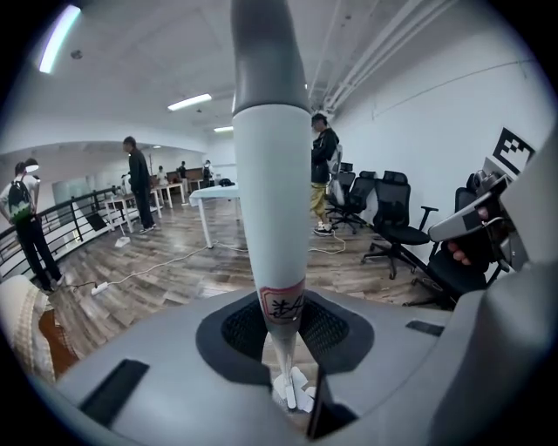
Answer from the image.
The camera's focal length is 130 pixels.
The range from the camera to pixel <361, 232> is 2.1 meters.
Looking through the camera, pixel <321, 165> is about 1.6 meters away.
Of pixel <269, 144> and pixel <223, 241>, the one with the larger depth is pixel <223, 241>.
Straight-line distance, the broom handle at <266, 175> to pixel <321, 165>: 1.8 meters.
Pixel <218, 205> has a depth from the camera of 3.9 meters.
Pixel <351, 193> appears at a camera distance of 2.4 meters.
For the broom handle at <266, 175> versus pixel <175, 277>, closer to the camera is the broom handle at <266, 175>.
